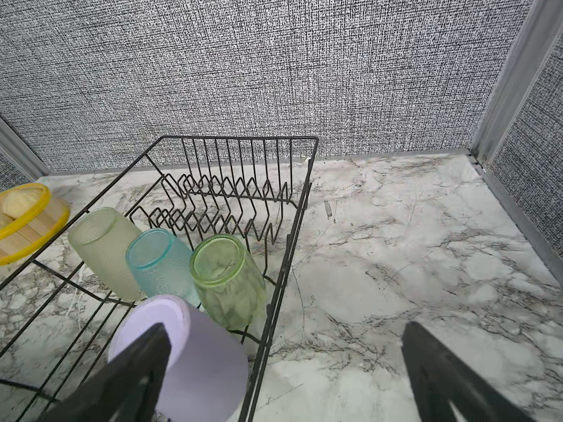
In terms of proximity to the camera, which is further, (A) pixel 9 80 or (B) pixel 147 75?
(A) pixel 9 80

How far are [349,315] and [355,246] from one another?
0.348ft

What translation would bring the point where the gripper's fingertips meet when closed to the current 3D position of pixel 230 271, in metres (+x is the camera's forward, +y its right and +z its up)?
(0.156, -0.054, -0.012)

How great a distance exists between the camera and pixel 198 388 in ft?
0.61

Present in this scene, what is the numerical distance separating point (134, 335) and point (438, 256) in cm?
38.4

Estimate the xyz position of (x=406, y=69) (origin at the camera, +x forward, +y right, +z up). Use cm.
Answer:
(44.9, 24.5, 26.0)

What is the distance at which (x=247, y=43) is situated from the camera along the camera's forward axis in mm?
456

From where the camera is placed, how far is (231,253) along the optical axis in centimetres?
26.7

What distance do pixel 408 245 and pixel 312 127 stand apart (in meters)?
0.32

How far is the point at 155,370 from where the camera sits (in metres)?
0.09

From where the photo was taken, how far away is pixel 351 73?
0.47m

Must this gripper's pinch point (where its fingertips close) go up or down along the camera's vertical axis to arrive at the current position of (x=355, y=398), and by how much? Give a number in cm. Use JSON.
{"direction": "down", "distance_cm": 14.1}

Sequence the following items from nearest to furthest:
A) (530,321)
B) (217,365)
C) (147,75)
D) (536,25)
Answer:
1. (217,365)
2. (530,321)
3. (536,25)
4. (147,75)

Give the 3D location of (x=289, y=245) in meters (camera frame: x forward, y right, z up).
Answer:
(0.260, 0.009, -0.035)

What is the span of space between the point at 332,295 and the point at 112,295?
35.0 cm

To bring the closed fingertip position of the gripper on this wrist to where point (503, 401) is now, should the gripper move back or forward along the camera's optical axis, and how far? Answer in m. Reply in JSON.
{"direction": "back", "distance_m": 0.037}

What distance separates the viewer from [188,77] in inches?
20.23

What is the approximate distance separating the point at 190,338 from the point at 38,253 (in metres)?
0.29

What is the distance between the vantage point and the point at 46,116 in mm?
618

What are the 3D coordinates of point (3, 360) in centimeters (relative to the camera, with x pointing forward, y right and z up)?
(34.5, -39.3, -19.9)

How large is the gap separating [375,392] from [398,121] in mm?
476

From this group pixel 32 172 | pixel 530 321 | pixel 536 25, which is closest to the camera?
pixel 530 321

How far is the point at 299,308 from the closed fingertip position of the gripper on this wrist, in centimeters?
24.9

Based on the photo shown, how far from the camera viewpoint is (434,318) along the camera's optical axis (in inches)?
11.74

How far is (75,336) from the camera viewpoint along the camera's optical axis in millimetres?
353

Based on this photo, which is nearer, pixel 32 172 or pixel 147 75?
pixel 147 75

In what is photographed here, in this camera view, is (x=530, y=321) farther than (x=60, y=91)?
No
